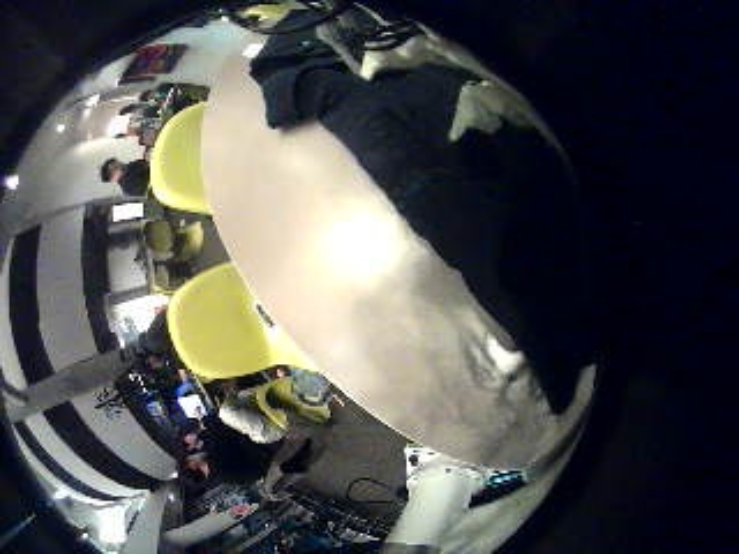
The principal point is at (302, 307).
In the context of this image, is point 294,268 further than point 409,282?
Yes

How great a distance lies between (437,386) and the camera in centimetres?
8.6

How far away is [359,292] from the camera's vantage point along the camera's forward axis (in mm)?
110

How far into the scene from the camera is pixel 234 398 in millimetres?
1098

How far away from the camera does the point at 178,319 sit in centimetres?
57.7

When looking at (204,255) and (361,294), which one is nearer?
(361,294)

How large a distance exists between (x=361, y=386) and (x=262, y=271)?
0.464 feet

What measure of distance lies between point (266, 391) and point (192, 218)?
278.6cm

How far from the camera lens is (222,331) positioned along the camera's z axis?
68.5 centimetres

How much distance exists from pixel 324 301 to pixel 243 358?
0.664m

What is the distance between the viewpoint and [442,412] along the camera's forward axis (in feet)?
0.277

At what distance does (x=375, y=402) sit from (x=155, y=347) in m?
1.543

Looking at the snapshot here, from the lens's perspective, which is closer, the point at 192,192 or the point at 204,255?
the point at 192,192

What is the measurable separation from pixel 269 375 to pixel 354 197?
1861 mm

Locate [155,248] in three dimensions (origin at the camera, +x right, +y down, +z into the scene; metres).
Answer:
(-1.778, -0.732, 1.662)

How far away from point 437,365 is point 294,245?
0.437 feet

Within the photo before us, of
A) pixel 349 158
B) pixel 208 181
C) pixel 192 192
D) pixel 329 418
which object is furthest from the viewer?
pixel 329 418

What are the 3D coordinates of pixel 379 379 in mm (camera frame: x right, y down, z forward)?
(58, 53, 114)

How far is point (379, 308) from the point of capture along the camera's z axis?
10.3cm

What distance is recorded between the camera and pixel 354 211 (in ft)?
0.316

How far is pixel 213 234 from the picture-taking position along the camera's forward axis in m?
1.915

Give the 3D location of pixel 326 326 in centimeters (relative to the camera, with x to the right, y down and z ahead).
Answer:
(2.1, 1.5, 13.5)

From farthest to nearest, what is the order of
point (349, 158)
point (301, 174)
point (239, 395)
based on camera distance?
point (239, 395) > point (301, 174) > point (349, 158)
